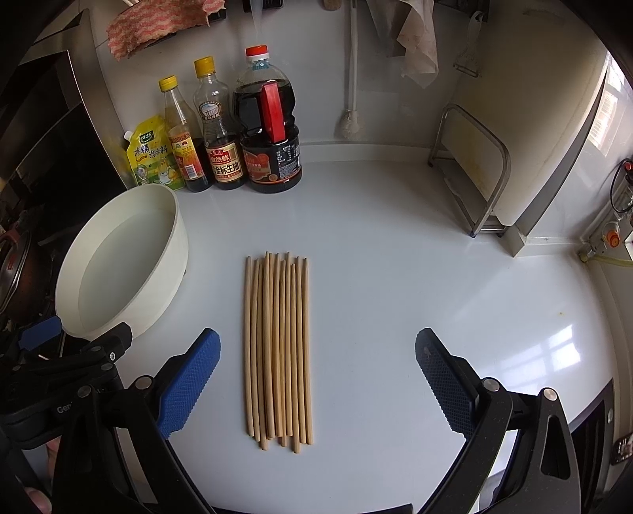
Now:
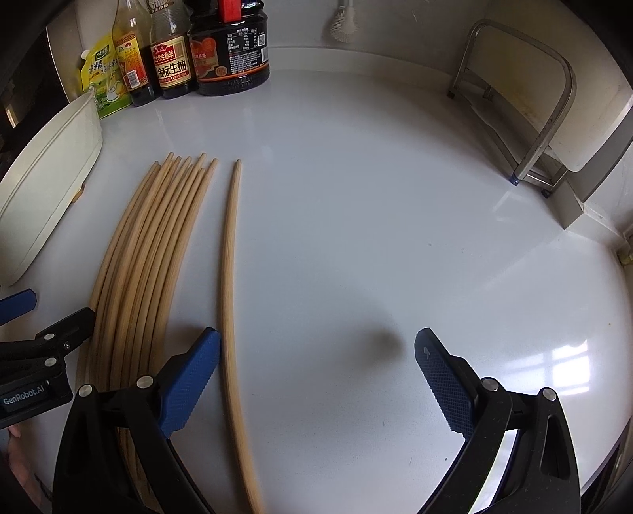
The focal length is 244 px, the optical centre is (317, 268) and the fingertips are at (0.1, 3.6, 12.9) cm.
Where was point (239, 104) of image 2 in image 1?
[283, 198]
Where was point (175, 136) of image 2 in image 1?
[238, 224]
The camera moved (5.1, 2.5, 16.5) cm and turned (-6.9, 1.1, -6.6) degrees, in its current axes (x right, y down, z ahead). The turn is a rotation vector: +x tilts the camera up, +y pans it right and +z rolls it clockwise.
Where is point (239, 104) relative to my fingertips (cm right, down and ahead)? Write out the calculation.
Match in image 1: (283, 198)
Lens distortion: too large to triangulate
Estimated depth ≈ 21.9 cm
Right of the camera ≈ -8.8 cm
Down from the camera ≈ -18.5 cm
From the fingertips = (right, down, depth) − fingertips = (-8.8, -18.5, 21.9) − (0.1, 3.6, 12.9) = (-8.9, -22.1, 9.0) cm
Between the fingers? no
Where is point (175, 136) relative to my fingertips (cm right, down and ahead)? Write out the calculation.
Match in image 1: (238, 224)
Lens distortion: too large to triangulate
Estimated depth ≈ 19.2 cm
Right of the camera ≈ -14.8 cm
Down from the camera ≈ -13.7 cm
From the fingertips = (right, down, depth) − fingertips = (-14.8, -13.7, 19.2) − (0.1, 3.6, 12.9) = (-14.9, -17.3, 6.3) cm
Between the fingers? no
